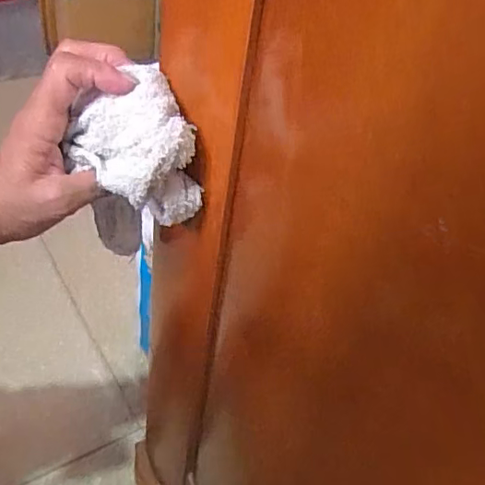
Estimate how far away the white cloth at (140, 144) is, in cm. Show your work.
Endpoints: (157, 62), (158, 223)
True span ≈ 9.3 cm
Span in the image = √((158 − 157)² + (223 − 62)²) = 161 px
Focal length ≈ 570 px
Depth = focal length × true span ÷ span in the image = 570 × 9.3 ÷ 161 = 32.9 cm
